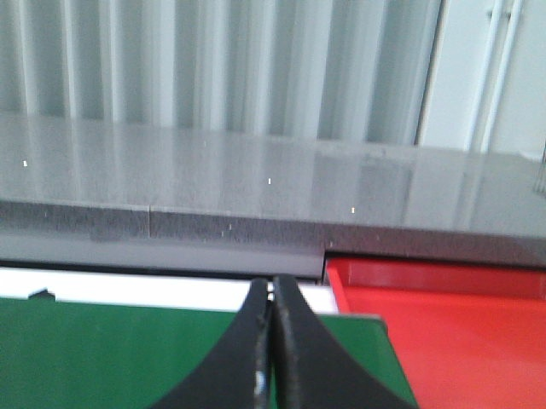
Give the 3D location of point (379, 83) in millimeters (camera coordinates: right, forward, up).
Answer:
(263, 1021, 268)

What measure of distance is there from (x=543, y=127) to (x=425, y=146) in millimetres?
297

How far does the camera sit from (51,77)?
0.980m

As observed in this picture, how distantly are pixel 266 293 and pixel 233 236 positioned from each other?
0.430m

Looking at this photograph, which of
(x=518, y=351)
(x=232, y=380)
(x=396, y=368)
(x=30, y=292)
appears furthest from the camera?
(x=30, y=292)

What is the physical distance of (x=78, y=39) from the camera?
0.954m

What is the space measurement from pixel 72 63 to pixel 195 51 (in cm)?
27.9

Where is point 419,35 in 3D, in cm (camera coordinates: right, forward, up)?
(34.7, 98.8, 37.2)

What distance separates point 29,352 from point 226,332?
0.278 meters

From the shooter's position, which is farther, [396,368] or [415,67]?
[415,67]

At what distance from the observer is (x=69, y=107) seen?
1.010 metres

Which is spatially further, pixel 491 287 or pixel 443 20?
pixel 443 20

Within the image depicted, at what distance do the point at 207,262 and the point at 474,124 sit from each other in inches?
32.16

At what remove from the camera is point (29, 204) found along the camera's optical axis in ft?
1.682

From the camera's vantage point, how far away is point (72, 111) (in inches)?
39.67

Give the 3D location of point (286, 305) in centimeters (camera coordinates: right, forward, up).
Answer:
(0.4, 9.5, -2.5)

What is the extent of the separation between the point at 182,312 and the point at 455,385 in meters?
0.268

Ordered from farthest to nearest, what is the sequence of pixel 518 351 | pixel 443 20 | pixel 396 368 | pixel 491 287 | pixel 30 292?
pixel 443 20 > pixel 491 287 > pixel 30 292 > pixel 518 351 > pixel 396 368

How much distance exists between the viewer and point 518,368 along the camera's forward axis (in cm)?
43.3

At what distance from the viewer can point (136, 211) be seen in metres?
0.515

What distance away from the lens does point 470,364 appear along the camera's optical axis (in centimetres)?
43.4

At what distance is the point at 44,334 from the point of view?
315mm

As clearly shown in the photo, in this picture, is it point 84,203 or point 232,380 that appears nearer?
point 232,380
